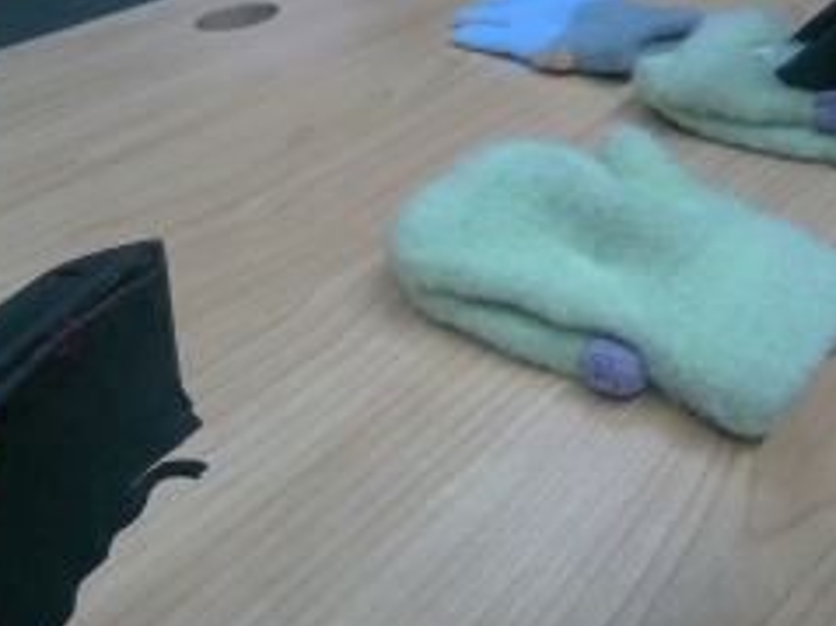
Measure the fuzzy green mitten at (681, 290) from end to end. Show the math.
Physical size ≈ 10.4 cm
Edge pixels: (437, 179), (825, 356)
Size in pixels = √((825 − 437)² + (356 − 179)²) = 426 px
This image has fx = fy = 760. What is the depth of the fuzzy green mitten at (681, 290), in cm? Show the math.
Depth = focal length × physical size ÷ size in pixels = 760 × 10.4 ÷ 426 = 18.6 cm
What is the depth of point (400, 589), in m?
0.140
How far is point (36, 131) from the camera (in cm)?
33.4
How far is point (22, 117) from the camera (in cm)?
34.9
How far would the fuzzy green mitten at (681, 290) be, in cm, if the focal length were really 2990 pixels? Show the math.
Depth = focal length × physical size ÷ size in pixels = 2990 × 10.4 ÷ 426 = 73.0 cm
